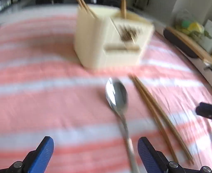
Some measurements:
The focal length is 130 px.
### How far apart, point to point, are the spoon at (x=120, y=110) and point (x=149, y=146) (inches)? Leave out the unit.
5.3

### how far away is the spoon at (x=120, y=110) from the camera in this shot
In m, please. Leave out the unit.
0.224

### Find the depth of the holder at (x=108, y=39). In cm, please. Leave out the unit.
24.0

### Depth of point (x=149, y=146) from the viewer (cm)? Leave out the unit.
9.0

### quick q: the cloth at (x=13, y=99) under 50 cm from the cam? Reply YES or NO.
YES.

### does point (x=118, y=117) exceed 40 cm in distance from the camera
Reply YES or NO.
NO.

